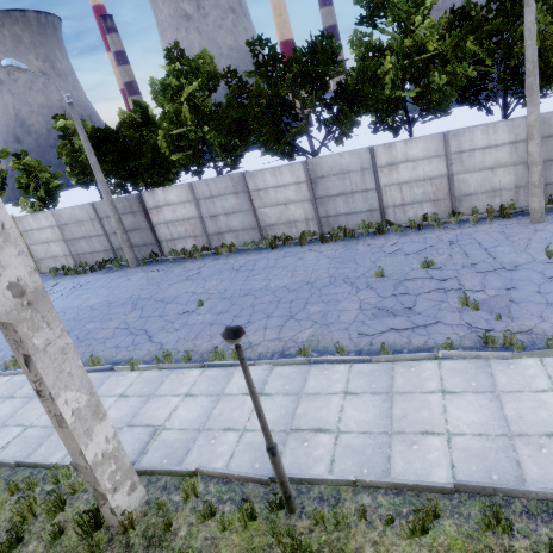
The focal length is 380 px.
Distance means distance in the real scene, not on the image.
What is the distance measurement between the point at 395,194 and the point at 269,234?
6.36 metres

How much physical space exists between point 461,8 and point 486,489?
1939 cm

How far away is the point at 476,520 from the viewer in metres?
5.51

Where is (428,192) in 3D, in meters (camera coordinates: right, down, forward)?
(6.60, -3.68, 15.69)

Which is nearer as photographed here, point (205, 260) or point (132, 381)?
point (132, 381)

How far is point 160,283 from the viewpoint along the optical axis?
17967mm

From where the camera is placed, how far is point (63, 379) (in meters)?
6.14

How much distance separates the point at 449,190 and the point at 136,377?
13.5 m

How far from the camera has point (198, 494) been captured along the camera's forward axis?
7.32m

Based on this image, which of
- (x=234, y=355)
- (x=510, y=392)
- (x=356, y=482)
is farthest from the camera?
(x=234, y=355)

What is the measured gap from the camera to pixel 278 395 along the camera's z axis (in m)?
9.00

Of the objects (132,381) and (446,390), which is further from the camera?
(132,381)

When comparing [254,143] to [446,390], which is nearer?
[446,390]

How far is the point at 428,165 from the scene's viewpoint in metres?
15.2

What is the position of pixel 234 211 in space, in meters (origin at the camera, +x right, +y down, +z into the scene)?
(-2.05, -3.34, 19.01)

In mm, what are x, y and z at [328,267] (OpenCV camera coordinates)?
(2041, -419, 14631)

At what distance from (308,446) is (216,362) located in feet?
12.8

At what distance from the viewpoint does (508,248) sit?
12.1 meters

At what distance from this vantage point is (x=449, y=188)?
50.3 feet

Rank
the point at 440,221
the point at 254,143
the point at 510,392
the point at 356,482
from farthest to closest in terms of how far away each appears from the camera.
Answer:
1. the point at 254,143
2. the point at 440,221
3. the point at 510,392
4. the point at 356,482

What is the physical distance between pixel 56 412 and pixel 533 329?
9.41 meters

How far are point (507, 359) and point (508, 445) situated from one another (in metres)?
2.11

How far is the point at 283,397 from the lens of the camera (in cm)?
888
